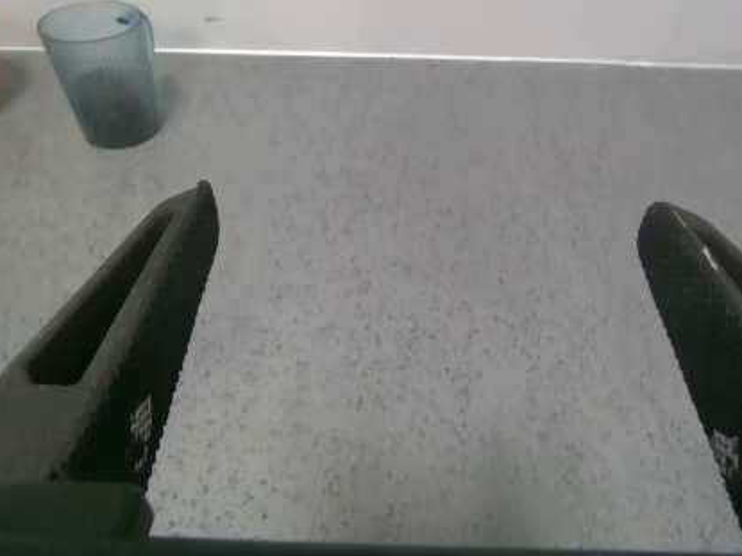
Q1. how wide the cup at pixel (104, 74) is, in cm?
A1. 8.2 cm

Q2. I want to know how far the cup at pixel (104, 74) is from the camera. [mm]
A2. 490 mm

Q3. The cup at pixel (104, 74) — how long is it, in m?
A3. 0.132 m

